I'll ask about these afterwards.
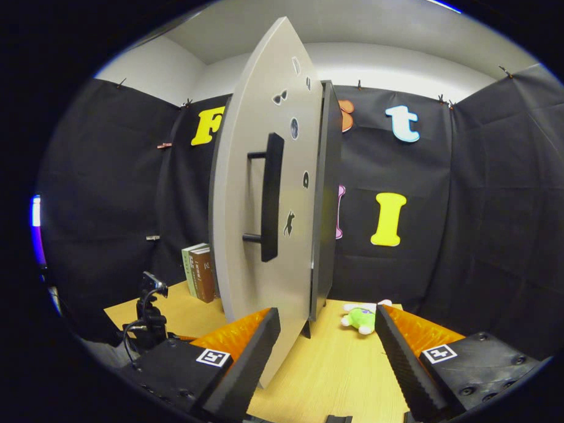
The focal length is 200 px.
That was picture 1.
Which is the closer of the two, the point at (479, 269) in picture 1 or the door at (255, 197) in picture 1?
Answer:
the door at (255, 197) in picture 1
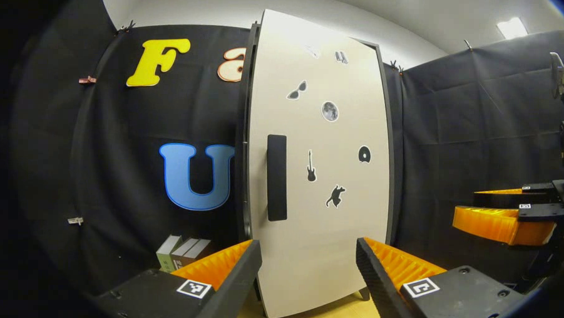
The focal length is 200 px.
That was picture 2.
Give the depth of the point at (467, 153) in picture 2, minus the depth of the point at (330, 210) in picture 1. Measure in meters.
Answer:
0.101 m
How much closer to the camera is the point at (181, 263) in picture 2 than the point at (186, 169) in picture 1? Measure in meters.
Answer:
0.717 m
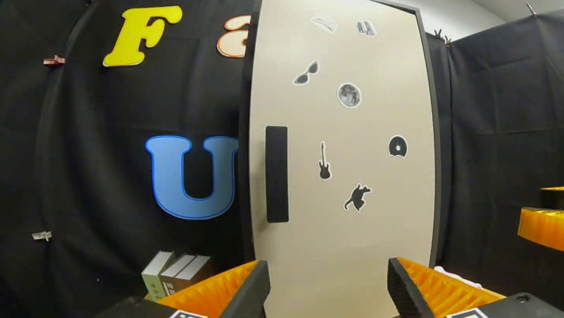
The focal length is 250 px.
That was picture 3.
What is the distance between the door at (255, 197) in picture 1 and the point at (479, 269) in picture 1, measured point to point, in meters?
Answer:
0.908 m
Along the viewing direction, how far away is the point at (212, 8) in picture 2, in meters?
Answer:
0.886 m
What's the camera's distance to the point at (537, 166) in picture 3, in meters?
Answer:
0.576 m
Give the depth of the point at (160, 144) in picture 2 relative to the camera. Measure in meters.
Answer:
0.761 m
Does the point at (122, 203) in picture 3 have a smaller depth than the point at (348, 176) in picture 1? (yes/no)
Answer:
yes
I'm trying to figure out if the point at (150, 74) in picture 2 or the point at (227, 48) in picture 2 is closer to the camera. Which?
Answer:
the point at (150, 74) in picture 2
